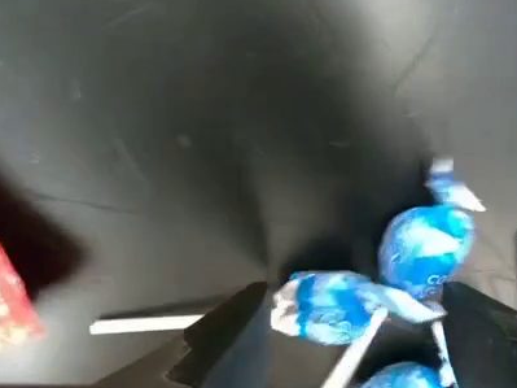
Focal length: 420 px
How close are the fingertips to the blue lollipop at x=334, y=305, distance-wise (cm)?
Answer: 0.9
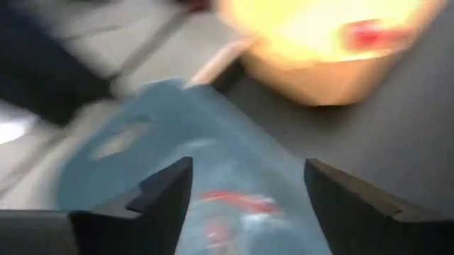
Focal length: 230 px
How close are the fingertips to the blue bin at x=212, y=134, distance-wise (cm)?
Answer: 20.1
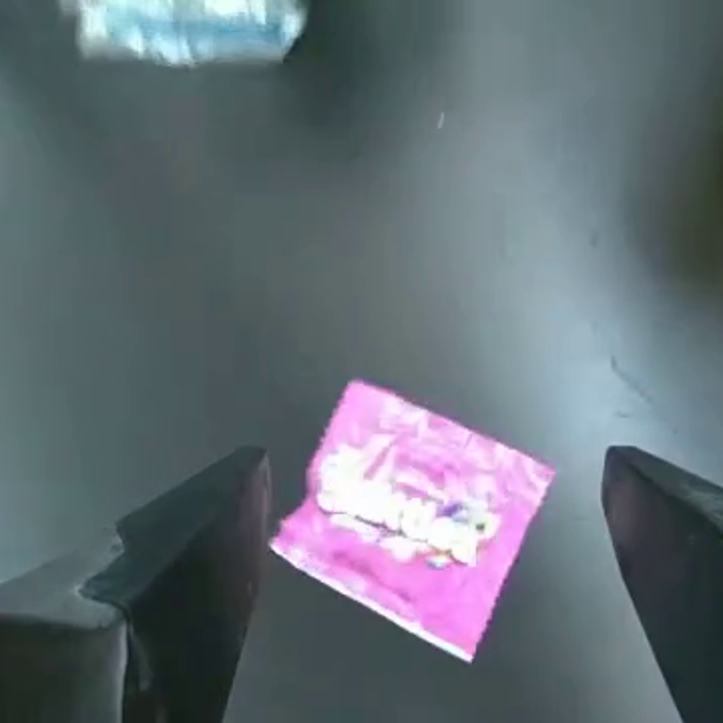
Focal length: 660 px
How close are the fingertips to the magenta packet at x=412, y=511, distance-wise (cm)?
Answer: 13.4
